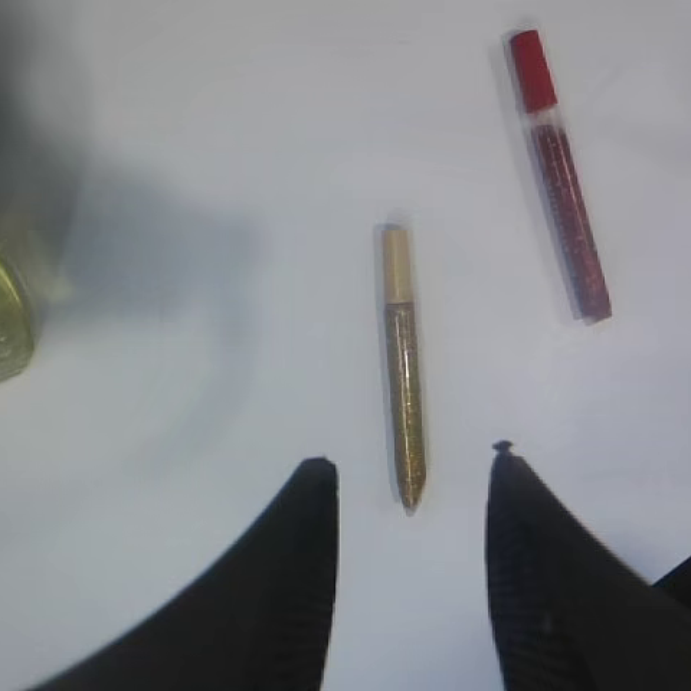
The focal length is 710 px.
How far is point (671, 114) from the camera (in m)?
0.320
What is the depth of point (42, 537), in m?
0.324
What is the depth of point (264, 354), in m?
0.321
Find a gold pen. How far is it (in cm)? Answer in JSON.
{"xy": [396, 252], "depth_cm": 30.8}
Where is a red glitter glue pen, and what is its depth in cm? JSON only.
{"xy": [537, 92], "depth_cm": 30.5}
